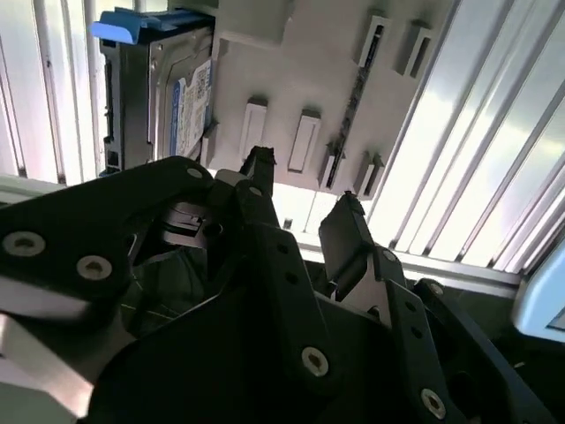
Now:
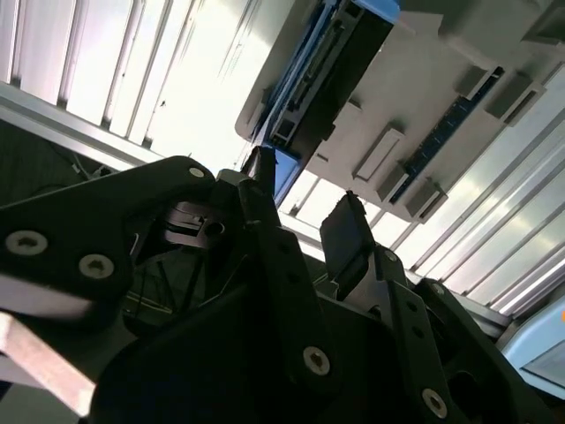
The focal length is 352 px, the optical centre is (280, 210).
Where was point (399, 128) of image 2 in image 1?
[313, 113]
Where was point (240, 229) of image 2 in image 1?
on the gripper
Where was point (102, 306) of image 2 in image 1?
on the gripper
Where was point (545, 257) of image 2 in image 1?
[533, 202]
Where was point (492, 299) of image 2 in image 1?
[492, 259]
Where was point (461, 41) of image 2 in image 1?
[229, 34]
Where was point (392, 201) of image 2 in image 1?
[328, 185]
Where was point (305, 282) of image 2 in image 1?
on the gripper
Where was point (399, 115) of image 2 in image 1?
[308, 100]
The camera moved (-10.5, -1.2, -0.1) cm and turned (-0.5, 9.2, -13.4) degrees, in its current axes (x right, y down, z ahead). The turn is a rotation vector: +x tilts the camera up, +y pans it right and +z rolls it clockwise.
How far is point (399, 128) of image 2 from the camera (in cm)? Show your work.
Same point in image 1: (313, 113)
Lens distortion: small
Corrected for the turn = (313, 113) rotated by (0.5, -9.2, 13.4) degrees = (279, 114)
Parallax in x = 279 − 399 = -120 px
Pixels from centre = 279 − 280 = -1 px
Depth = (focal length × move right − pixels from centre × move ahead) ÷ parallax = (352 × (-10.5) − (-1) × (-0.1)) ÷ (-120) = (-3696 − 0.1) ÷ (-120) = -3696.1 ÷ (-120) = 30.8 cm
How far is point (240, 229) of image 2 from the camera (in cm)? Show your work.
Same point in image 1: it moves with the camera, so can't triangulate
Estimated depth ≈ 10.1 cm
